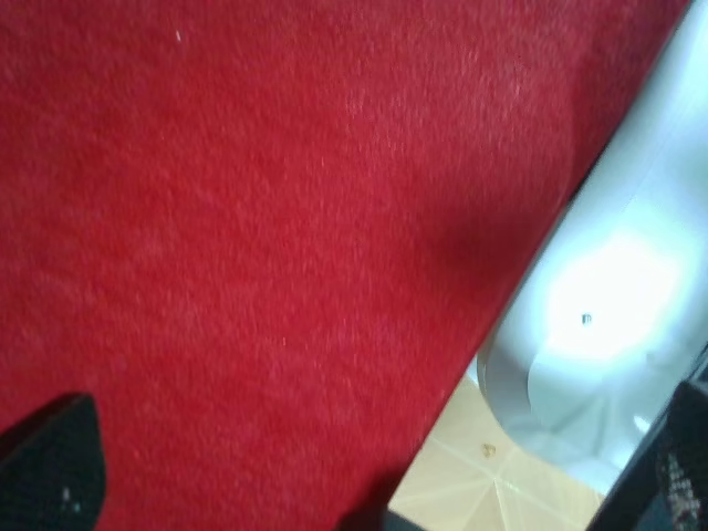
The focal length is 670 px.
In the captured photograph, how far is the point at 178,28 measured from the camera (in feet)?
0.96

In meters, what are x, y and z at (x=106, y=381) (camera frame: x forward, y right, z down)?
(0.298, -0.112, 0.050)

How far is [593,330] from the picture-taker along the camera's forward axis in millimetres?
486

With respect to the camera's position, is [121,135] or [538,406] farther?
[538,406]

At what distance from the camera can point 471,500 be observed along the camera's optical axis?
1.07 m

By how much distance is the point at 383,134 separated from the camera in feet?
0.97

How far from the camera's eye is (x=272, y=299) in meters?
0.30

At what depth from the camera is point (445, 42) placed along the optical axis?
294 mm

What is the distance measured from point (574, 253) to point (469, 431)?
636mm

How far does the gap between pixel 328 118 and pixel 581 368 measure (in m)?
0.30

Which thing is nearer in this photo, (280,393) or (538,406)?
(280,393)

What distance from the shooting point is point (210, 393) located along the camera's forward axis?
0.30 metres

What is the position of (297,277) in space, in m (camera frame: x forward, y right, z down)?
(0.298, -0.028, 0.004)

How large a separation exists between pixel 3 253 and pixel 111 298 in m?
0.05

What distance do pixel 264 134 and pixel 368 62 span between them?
55 mm

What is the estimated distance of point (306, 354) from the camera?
300mm

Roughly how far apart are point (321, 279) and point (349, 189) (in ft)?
0.14

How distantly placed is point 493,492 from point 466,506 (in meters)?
0.05

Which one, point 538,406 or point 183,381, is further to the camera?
point 538,406

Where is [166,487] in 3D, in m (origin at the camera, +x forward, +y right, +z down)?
(0.302, -0.087, 0.098)

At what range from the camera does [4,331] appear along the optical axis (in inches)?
11.68
